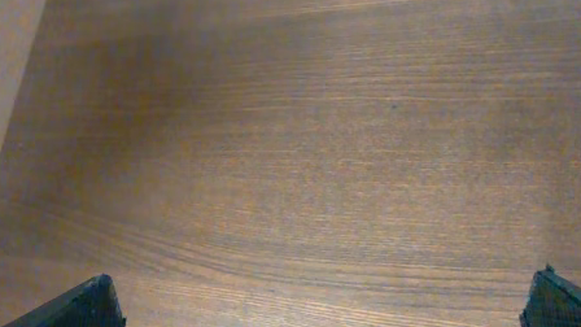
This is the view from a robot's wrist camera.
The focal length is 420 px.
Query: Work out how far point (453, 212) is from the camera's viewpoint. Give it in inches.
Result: About 13.0 in.
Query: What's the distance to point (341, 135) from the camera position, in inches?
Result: About 15.3 in.
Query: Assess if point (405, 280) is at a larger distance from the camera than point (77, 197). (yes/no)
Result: No.
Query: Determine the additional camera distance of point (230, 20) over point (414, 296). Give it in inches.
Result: About 6.1 in.
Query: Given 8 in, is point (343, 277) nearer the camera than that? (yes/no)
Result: No.
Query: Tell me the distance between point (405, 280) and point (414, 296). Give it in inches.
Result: About 0.5 in.
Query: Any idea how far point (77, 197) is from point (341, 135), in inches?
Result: About 12.9 in.
